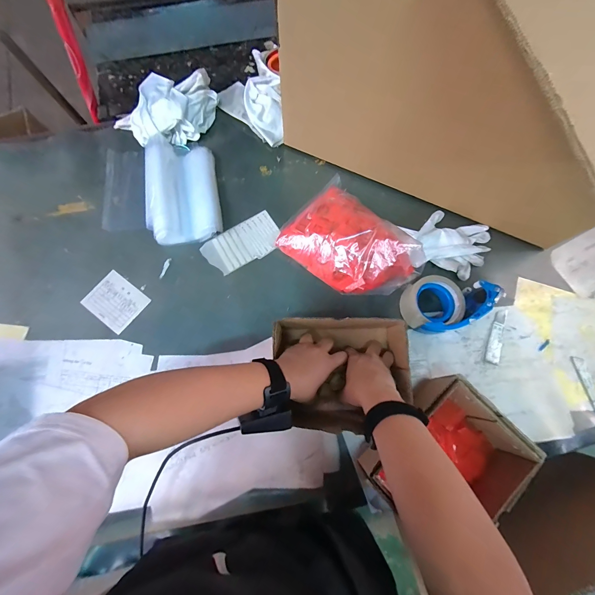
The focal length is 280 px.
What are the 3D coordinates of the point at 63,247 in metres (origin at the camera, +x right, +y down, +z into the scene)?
(-0.457, -0.097, 0.555)

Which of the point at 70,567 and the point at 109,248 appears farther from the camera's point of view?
the point at 109,248

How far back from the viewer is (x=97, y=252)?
562mm

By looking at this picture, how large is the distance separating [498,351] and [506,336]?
0.035 meters

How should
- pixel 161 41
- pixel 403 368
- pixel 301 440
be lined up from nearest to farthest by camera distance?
pixel 403 368 < pixel 301 440 < pixel 161 41

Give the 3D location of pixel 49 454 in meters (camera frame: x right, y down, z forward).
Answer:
(-0.166, 0.105, 0.190)

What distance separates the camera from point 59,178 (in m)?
0.646

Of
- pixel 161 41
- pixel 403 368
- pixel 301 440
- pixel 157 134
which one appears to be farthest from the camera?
pixel 161 41

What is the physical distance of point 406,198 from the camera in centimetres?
61.4

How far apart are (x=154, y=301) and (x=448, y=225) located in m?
0.606

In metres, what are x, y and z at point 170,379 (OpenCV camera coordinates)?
(-0.129, 0.083, 0.286)

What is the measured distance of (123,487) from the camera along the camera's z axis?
1.489 ft

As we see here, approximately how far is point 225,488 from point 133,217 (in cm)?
53.4

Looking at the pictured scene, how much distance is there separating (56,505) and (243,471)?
0.337 meters

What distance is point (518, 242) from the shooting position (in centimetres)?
57.1

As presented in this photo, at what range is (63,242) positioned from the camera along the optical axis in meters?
0.557

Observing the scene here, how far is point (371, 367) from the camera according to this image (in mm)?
416

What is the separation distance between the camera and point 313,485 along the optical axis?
45.4 cm

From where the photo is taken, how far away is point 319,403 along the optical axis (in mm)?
463

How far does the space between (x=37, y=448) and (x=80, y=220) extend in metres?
0.530

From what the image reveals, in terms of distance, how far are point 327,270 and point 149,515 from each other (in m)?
0.483

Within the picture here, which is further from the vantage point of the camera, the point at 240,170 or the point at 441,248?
the point at 240,170

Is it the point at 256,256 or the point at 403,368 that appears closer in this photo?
the point at 403,368
